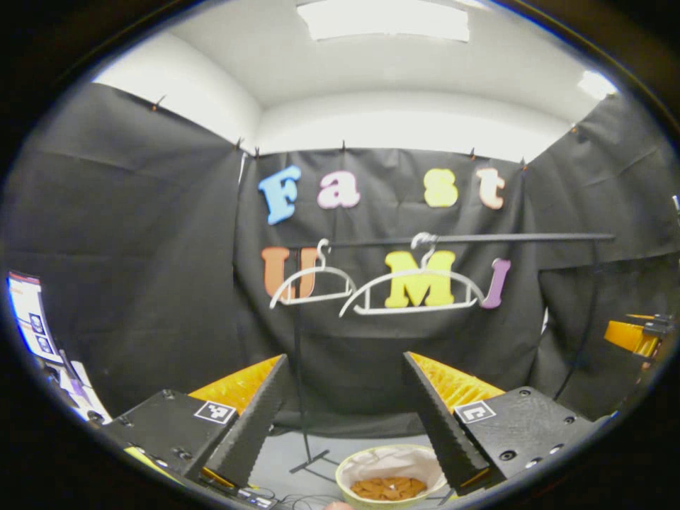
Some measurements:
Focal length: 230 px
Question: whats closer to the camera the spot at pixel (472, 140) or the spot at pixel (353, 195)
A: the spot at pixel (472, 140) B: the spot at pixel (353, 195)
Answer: B

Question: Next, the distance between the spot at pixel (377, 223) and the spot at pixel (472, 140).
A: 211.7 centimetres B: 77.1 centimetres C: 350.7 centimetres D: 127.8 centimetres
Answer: D

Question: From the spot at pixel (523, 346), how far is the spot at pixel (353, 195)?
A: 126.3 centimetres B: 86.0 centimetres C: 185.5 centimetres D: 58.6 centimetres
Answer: A

